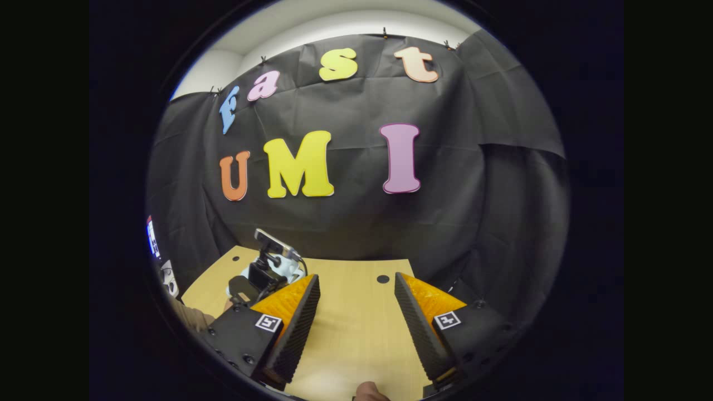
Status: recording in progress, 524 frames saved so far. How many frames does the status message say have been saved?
The status message says 524 frames have been saved.
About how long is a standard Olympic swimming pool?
50 metres
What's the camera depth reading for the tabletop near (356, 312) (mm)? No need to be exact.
approximately 580 mm
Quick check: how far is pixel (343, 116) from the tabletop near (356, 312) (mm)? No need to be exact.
approximately 897 mm
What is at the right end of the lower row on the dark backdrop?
A purple letter I
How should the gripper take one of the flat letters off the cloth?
Pinch it gently by its edge and peel it away slowly so that neither the letter nor the cloth gets damaged.
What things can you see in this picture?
Colourful letters, dark cloth, wooden table, gripper jaws, a device
